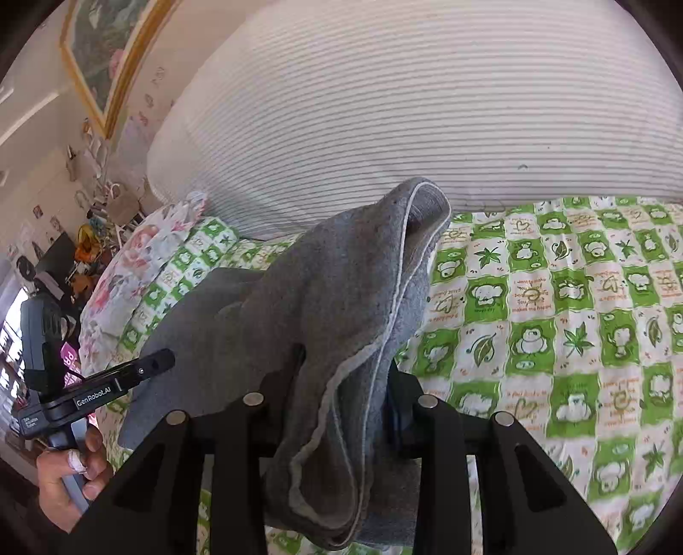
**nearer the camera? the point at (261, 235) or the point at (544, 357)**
the point at (544, 357)

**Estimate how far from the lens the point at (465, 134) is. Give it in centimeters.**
~25.4 cm

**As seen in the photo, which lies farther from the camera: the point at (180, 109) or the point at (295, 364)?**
the point at (180, 109)

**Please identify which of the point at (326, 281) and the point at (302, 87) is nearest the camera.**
the point at (326, 281)

